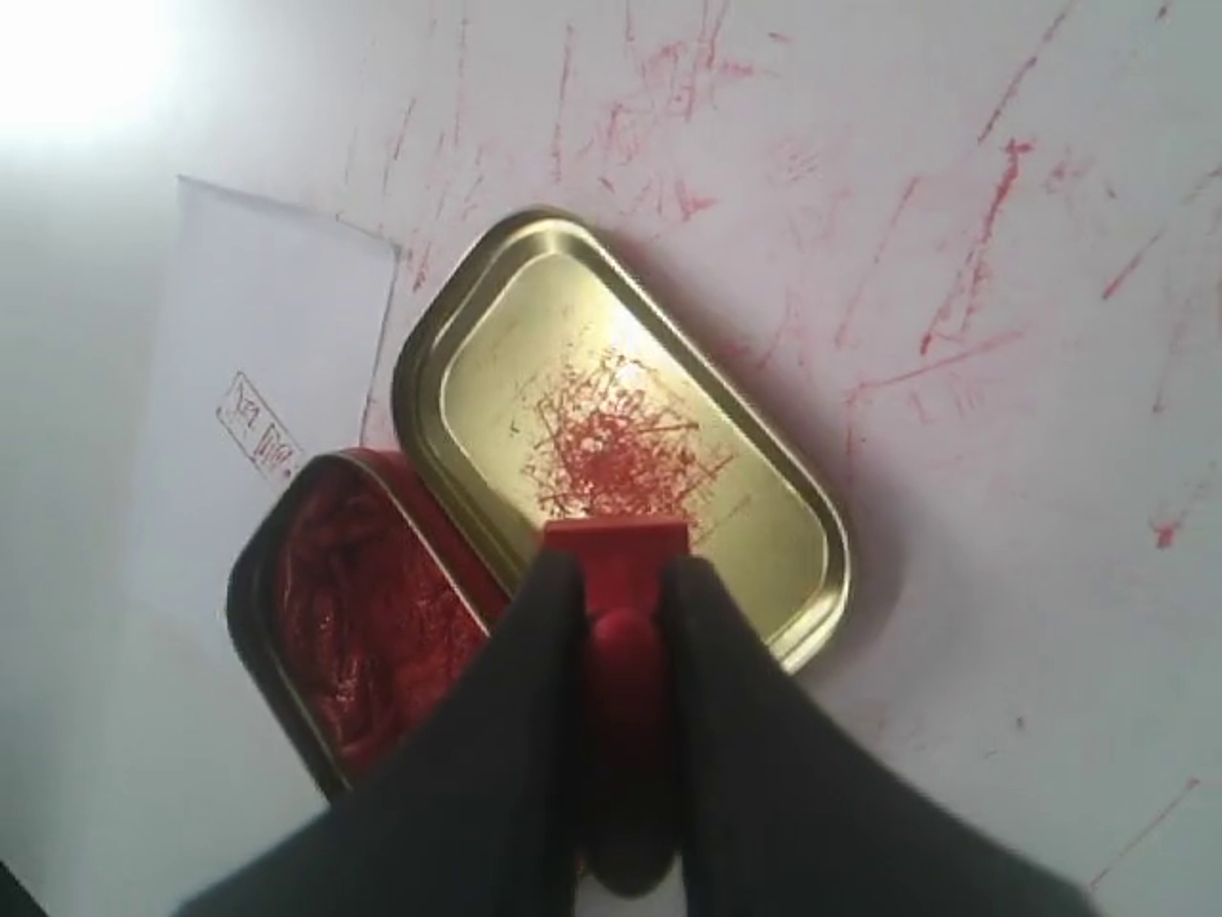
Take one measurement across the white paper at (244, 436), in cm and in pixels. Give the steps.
True size ≈ 14.8 cm
Opposite edges: (203, 642), (291, 207)
Apparent size = √((291 - 203)² + (642 - 207)²) = 444 px
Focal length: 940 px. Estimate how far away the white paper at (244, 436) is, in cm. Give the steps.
Distance = focal length · true size / apparent size = 940 · 14.8 / 444 = 31.3 cm
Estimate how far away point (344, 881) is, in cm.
6.3
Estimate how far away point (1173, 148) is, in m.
0.179
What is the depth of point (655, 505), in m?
0.232
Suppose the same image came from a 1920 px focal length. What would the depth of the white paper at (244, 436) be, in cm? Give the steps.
Distance = focal length · true size / apparent size = 1920 · 14.8 / 444 = 64.0 cm
